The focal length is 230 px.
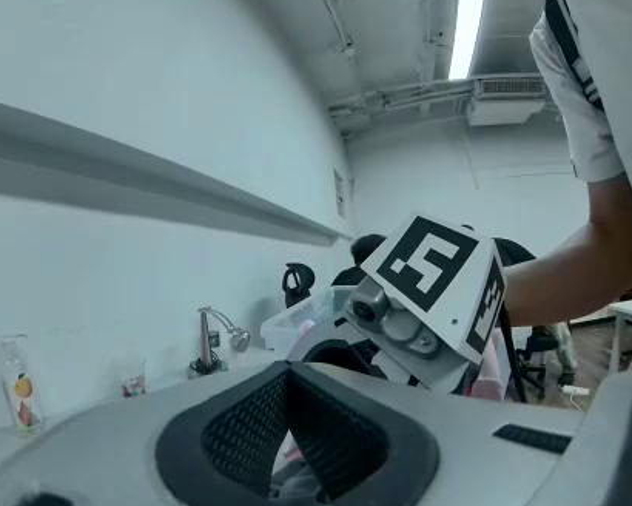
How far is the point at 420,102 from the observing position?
8.669ft

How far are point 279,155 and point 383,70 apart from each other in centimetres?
203.2

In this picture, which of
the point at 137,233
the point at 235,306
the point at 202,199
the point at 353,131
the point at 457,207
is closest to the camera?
the point at 137,233

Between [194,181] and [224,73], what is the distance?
57.8 cm

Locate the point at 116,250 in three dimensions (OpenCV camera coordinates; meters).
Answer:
(-0.615, -0.005, 0.574)

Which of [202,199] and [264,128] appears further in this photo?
[264,128]

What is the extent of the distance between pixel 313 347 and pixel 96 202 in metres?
0.757

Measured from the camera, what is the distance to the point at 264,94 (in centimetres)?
123.1

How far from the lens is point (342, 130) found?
3208mm

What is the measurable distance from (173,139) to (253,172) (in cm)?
46.7

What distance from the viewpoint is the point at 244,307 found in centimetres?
117.6

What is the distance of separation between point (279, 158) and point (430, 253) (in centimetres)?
137.7

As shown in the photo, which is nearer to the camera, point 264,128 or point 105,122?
point 105,122

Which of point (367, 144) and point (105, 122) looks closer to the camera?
point (105, 122)

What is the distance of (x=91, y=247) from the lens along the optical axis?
1.637ft

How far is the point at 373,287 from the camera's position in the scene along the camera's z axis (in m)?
0.163

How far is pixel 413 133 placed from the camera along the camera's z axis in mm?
3129

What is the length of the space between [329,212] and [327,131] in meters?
1.043

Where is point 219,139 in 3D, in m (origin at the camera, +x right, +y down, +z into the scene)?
(-0.385, -0.466, 0.845)

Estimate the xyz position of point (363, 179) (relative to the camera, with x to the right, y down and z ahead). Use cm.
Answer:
(70.6, -107.7, 337.4)

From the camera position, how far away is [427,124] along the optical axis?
3.056m

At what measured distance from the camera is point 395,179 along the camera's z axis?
322.6 cm

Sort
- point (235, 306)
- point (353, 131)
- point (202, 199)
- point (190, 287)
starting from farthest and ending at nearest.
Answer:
point (353, 131)
point (235, 306)
point (202, 199)
point (190, 287)
